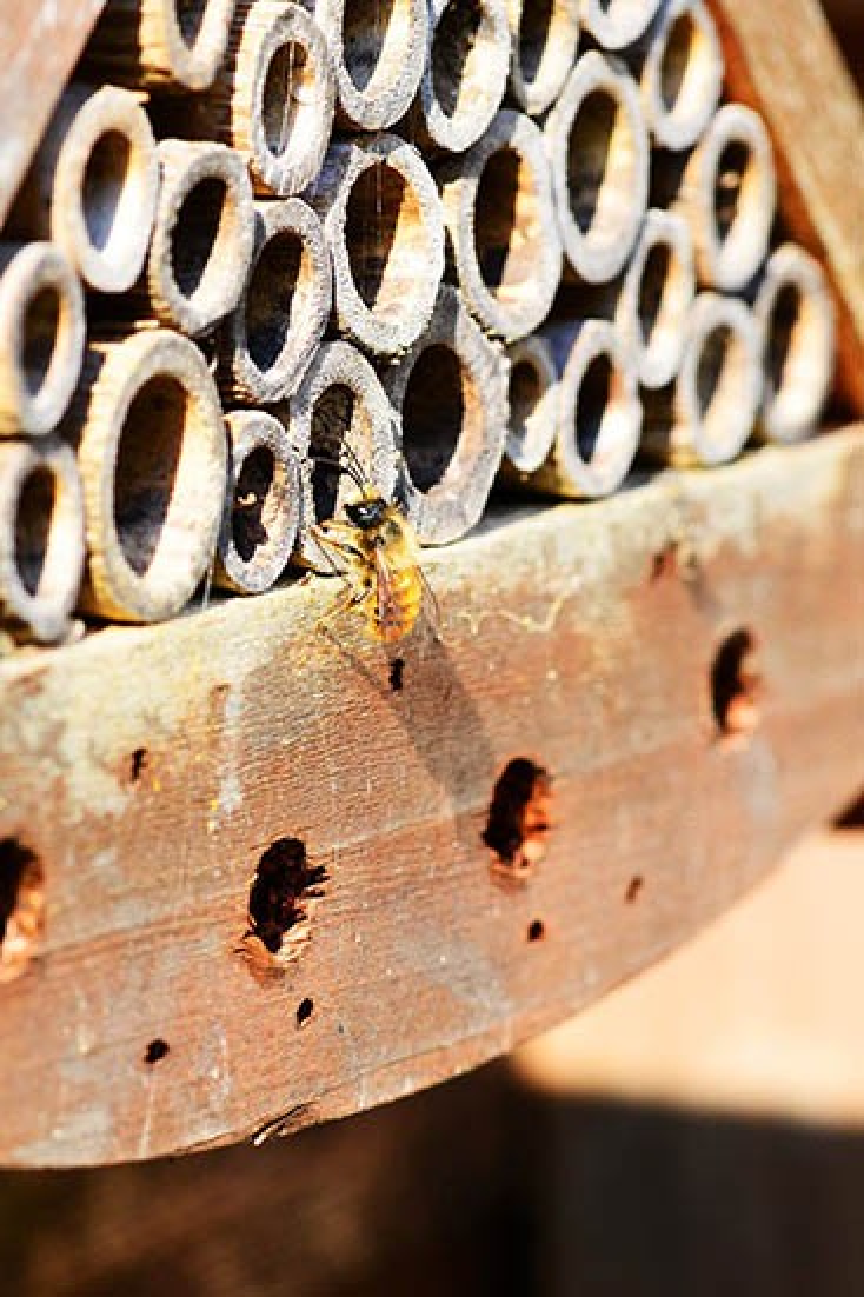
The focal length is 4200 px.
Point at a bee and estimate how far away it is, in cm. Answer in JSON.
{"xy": [375, 559], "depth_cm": 22.9}
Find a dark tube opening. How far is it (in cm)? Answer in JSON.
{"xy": [149, 467], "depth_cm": 22.1}
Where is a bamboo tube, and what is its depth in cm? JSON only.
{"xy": [149, 474], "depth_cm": 22.1}
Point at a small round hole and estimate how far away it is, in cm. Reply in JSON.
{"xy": [735, 686], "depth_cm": 28.5}
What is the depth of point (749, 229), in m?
0.282
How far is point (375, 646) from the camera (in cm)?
23.5
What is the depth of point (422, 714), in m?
0.241
